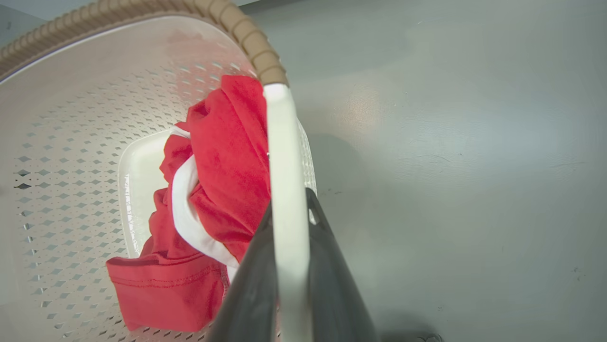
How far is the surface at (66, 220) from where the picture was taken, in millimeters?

approximately 227 millimeters

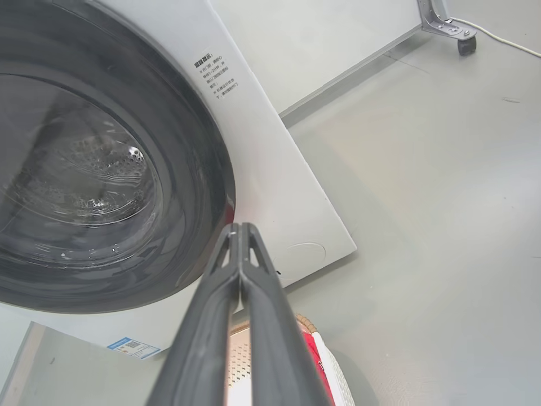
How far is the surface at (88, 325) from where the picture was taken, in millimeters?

approximately 545 millimeters

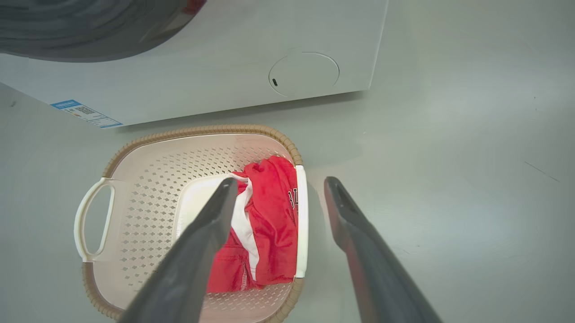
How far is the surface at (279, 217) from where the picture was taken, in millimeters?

approximately 277 millimeters

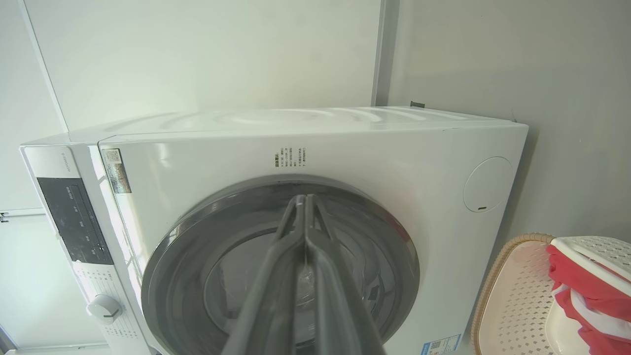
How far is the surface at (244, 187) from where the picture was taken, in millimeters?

approximately 371 millimeters

